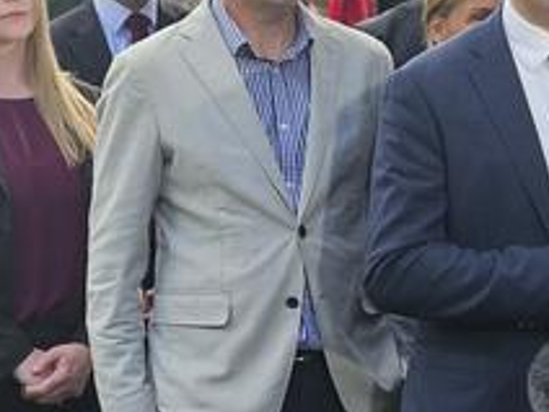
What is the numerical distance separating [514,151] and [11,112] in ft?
6.28

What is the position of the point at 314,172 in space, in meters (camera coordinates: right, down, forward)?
(0.10, -0.09, 5.52)

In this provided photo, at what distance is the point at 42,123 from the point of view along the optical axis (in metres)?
6.18

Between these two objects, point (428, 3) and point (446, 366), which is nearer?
point (446, 366)

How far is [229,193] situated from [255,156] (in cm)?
11

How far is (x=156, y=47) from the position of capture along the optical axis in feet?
18.4

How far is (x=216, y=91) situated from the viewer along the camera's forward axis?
5526mm

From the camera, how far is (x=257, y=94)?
560cm

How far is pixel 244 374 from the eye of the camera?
17.7 feet

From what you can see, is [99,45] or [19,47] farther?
[99,45]

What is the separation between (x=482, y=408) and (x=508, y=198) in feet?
1.53

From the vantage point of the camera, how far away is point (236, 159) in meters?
5.48

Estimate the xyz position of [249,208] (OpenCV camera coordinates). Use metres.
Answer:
(-0.06, 0.01, 5.48)

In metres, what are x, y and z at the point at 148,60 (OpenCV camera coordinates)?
(-0.32, -0.37, 5.57)

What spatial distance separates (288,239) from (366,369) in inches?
15.3

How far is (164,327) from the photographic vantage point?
5.51 metres

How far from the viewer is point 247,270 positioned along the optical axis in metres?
5.42

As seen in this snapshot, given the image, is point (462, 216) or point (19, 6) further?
point (19, 6)

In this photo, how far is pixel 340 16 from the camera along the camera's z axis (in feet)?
69.7

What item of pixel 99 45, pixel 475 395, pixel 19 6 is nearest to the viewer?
pixel 475 395

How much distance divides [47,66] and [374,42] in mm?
1024

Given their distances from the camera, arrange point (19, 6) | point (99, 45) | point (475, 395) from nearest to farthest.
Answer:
point (475, 395) < point (19, 6) < point (99, 45)

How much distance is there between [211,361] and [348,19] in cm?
1588
